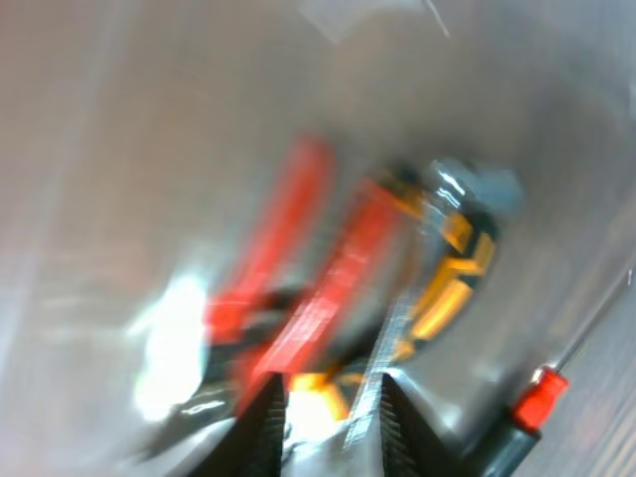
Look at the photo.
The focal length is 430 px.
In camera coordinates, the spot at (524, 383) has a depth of one hundred seventy-four millimetres.
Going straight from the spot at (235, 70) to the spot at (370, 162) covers sixty-four millimetres.
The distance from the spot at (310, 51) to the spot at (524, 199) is ninety-nine millimetres.
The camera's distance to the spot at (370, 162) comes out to one hundred sixty-eight millimetres.
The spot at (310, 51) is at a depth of one hundred sixty-four millimetres.
